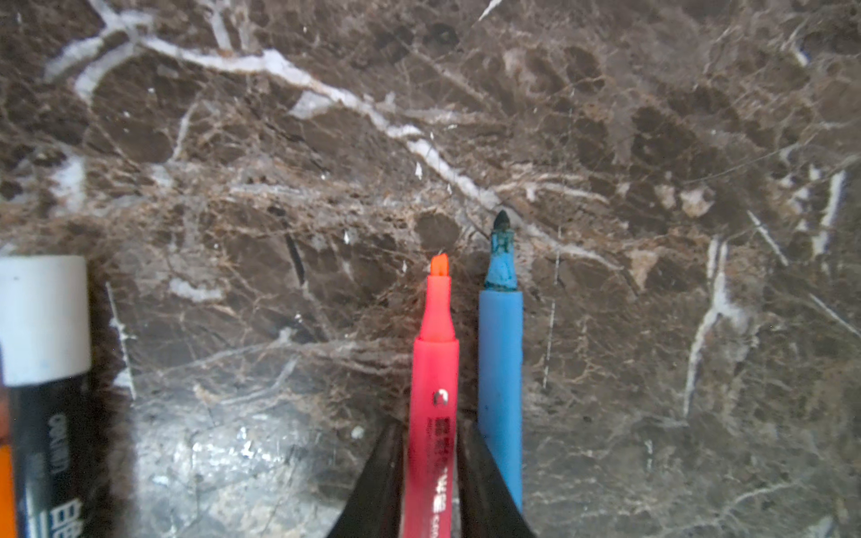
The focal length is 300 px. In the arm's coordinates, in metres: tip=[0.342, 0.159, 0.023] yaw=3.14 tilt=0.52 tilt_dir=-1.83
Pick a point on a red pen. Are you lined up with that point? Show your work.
Red pen: at (433, 371)
Where the gripper would land: (430, 439)
Gap right in the image ≈ -0.001 m
Gap up in the image ≈ 0.021 m
Image right, in the arm's axes = (cos(yaw), sin(yaw)) = (cos(3.14), sin(3.14)) = (-1.000, 0.002)
Image up, in the arm's axes = (-sin(yaw), cos(yaw)) = (-0.002, -1.000)
Move = gap right × image right + gap up × image up = -0.001 × (-1.000, 0.002) + 0.021 × (-0.002, -1.000) = (0.001, -0.021) m
New position = tip + move = (0.342, 0.159) + (0.001, -0.021) = (0.343, 0.138) m
Length of the move = √(0.001² + (-0.021)²) = 0.021 m
Lined up (within 0.02 m)? 0.021 ≥ 0.02, so no
